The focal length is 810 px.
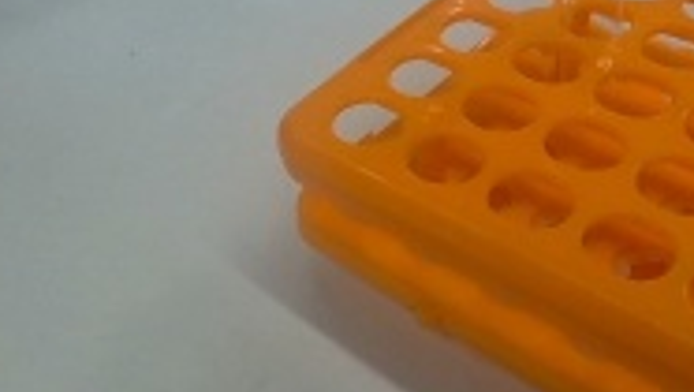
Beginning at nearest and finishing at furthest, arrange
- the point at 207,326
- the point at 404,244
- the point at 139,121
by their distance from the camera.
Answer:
the point at 404,244 → the point at 207,326 → the point at 139,121

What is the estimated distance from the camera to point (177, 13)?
0.332m

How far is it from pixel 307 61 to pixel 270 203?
0.242 ft

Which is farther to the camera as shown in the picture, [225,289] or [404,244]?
[225,289]

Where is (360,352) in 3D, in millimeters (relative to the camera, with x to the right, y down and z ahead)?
(3, 41, 211)

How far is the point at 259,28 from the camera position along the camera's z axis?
32.1cm

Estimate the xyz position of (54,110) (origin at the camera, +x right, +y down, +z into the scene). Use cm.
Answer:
(-10.8, -3.2, 29.0)

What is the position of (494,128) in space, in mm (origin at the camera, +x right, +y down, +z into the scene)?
(35, -16, 206)

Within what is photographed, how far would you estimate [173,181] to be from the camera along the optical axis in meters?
0.260

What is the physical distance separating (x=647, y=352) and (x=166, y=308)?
12.6 cm

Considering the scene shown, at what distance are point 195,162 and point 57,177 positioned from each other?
0.154ft

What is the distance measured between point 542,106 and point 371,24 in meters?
0.130

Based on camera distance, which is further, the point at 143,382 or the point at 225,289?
the point at 225,289

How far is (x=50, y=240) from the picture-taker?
0.243m

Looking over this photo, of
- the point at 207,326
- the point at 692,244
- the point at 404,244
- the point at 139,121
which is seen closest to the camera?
the point at 692,244

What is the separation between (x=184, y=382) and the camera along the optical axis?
0.205m

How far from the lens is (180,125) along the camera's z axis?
281 millimetres

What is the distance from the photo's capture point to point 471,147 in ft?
0.635

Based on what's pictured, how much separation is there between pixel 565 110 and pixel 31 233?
0.160 metres

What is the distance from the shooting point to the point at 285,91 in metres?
0.292

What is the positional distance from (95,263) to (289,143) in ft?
0.252

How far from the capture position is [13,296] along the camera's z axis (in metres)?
0.227
